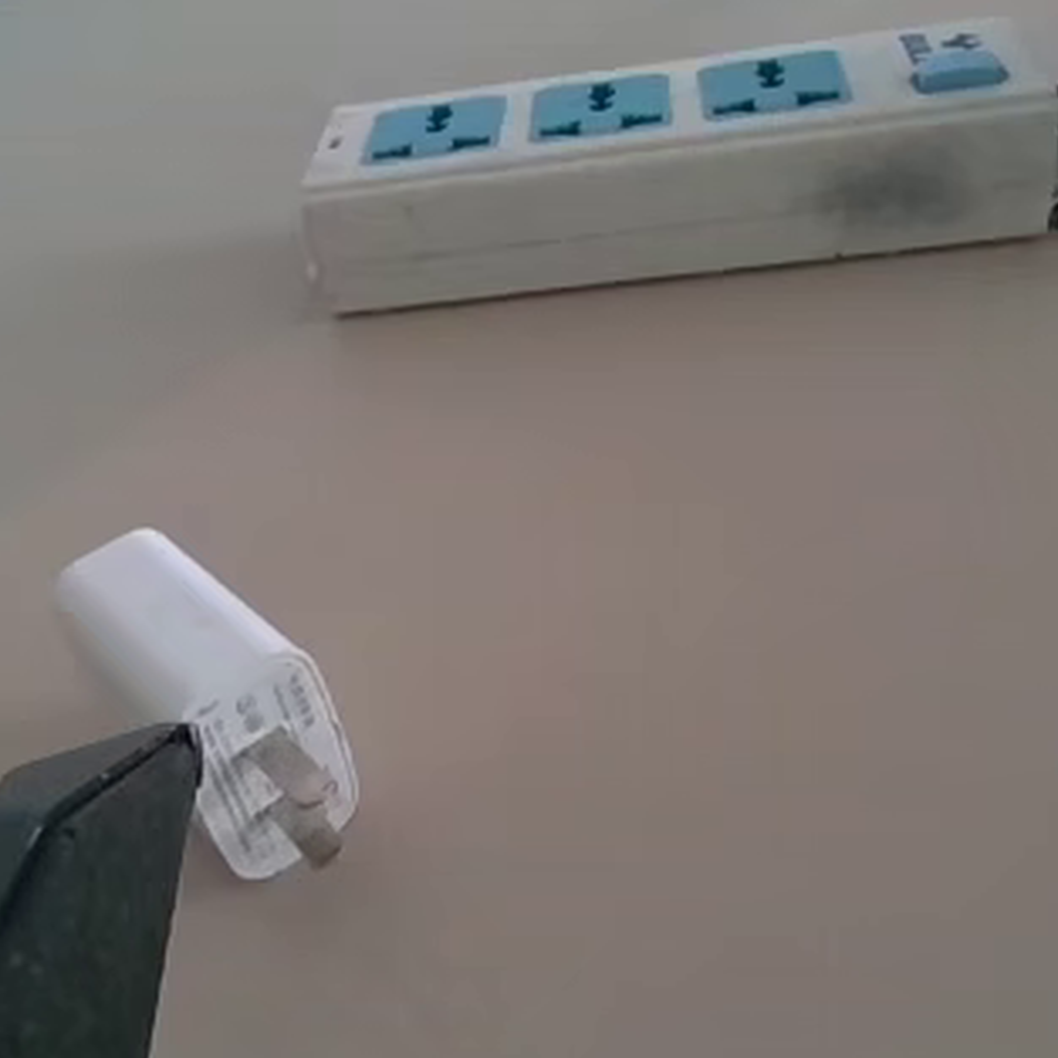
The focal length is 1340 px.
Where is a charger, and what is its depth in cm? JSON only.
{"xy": [211, 698], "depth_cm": 18.5}
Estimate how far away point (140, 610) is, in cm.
20.2
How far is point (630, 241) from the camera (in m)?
0.320
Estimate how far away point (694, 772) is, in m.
0.218
